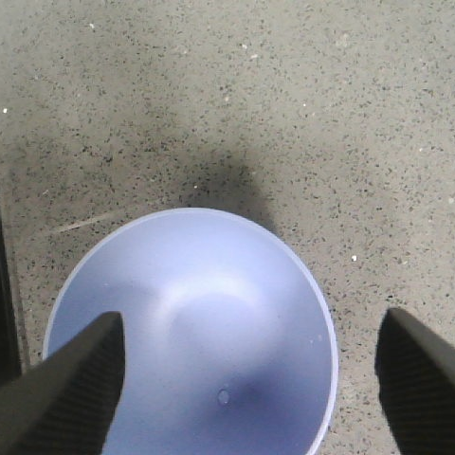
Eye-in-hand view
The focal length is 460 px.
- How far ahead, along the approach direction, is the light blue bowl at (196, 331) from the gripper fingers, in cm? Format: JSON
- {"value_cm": 15.3}
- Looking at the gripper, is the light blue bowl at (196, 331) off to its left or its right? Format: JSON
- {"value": "left"}
